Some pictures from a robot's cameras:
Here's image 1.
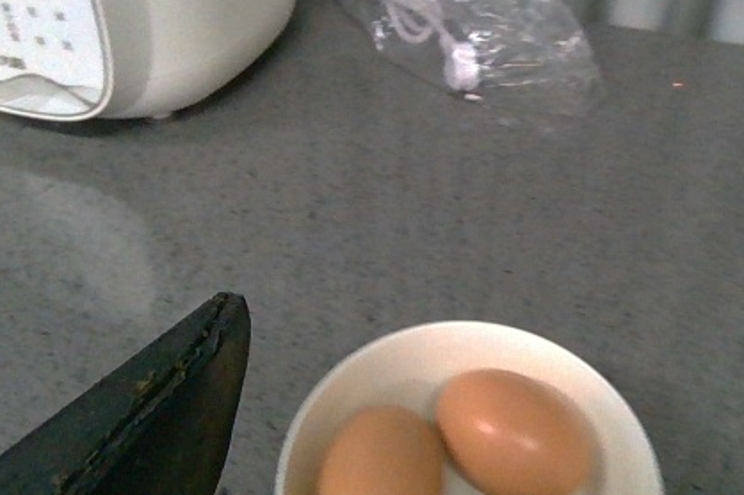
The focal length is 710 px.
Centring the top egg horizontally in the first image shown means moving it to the left.
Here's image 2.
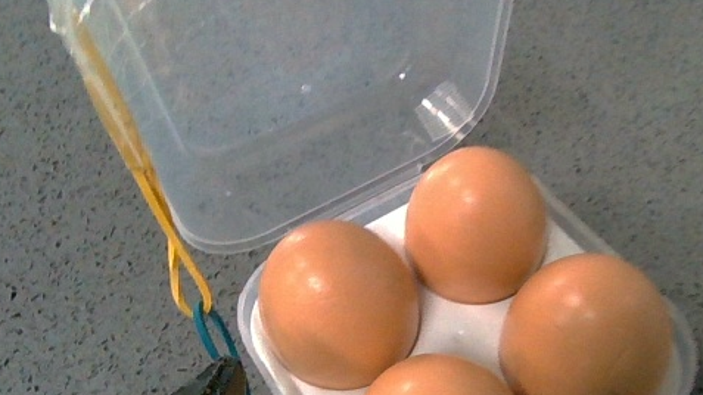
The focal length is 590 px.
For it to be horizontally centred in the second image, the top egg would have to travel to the left.
